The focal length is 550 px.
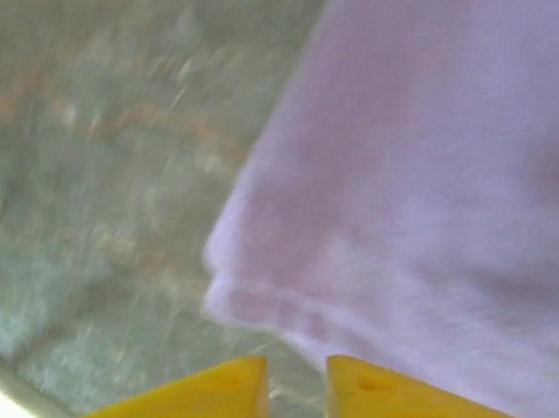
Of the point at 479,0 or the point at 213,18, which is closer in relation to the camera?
the point at 479,0

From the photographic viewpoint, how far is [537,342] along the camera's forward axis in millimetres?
127

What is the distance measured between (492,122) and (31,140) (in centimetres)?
13.2

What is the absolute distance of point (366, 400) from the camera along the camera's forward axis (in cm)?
7.4

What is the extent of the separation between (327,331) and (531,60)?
84 mm

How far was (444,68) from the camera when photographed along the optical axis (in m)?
0.118

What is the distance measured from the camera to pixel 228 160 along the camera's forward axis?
144 mm

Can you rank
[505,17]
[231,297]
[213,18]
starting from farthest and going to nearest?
[231,297] > [213,18] > [505,17]

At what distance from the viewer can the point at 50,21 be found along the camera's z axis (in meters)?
0.152

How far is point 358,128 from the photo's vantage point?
129 mm

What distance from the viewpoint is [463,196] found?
124 mm

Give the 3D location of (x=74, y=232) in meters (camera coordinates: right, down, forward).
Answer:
(-0.063, 0.007, 0.169)

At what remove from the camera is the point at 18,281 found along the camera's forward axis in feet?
0.602

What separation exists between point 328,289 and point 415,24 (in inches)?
2.73

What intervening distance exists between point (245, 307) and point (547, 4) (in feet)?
0.348

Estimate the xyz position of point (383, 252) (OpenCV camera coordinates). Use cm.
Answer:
(2.6, 1.1, 13.5)

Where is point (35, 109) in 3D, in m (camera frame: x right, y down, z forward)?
(-0.072, -0.030, 0.162)

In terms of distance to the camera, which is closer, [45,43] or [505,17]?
[505,17]

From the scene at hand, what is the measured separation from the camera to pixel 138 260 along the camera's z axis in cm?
16.3

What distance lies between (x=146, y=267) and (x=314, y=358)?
0.056 meters

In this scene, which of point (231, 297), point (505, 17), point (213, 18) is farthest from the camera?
point (231, 297)

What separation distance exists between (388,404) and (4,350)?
16.6 cm

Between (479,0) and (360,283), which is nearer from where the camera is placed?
(479,0)
